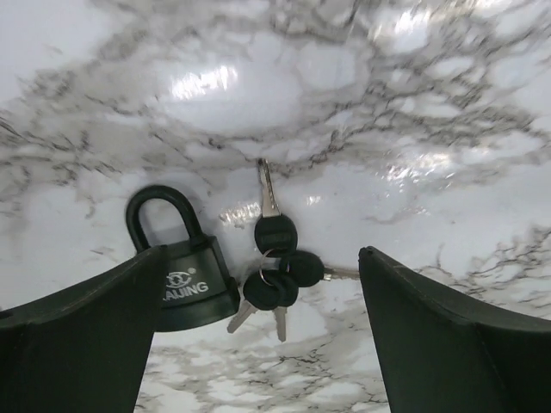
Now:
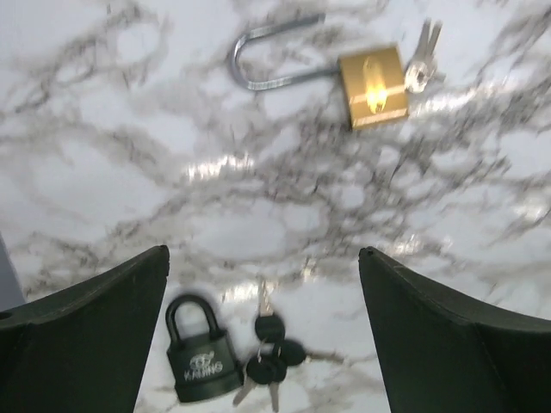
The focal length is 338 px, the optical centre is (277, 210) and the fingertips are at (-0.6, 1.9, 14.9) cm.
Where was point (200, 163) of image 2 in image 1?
out of view
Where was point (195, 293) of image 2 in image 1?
[167, 185]
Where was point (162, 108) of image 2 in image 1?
out of view
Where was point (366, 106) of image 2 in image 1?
out of view
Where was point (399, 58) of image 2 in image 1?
out of view
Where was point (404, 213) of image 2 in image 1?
[486, 65]
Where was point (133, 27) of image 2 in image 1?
out of view
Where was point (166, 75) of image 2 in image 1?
out of view
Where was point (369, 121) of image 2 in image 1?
out of view
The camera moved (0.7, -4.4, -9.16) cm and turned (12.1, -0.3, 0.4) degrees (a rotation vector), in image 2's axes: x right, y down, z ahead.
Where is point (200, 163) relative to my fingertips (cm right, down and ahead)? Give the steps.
Same point in image 1: out of view, so can't triangulate
Depth by eye ~ 27.5 cm
Right of the camera = (x - centre x) * depth / focal length = (200 - 277) * 27.5 / 338 = -6.3 cm
Down from the camera = (y - centre y) * depth / focal length = (163 - 210) * 27.5 / 338 = -3.8 cm
From the fingertips = (right, down, depth) - fingertips = (-6.3, -3.8, 27.5) - (-0.6, 1.9, 14.9) = (-5.7, -5.7, 12.6) cm
Between the fingers? no
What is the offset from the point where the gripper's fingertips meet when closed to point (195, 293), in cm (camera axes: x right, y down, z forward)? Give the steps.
Same point in image 1: (167, 185)
Lens distortion: small
Without the rotation = (167, 185) rotated by (-12.1, 0.3, -0.4) degrees = (168, 257)
Shift in y = 257 - 293 = -36 px
Pixels from centre = 257 - 210 = 47 px
Depth = (focal length * move down - pixels from centre * move ahead) / shift = (338 * (-4.4) - 47 * (-9.16)) / (-36) = (-1487.2 - (-430.52)) / (-36) = -1056.68 / (-36) = 29.4 cm
Right of the camera = (x - centre x) * depth / focal length = (195 - 277) * 29.4 / 338 = -7.1 cm
Down from the camera = (y - centre y) * depth / focal length = (293 - 210) * 29.4 / 338 = 7.2 cm
From the fingertips = (right, down, depth) - fingertips = (-7.1, 7.2, 29.4) - (-0.6, 1.9, 14.9) = (-6.5, 5.3, 14.5) cm
Between the fingers? no
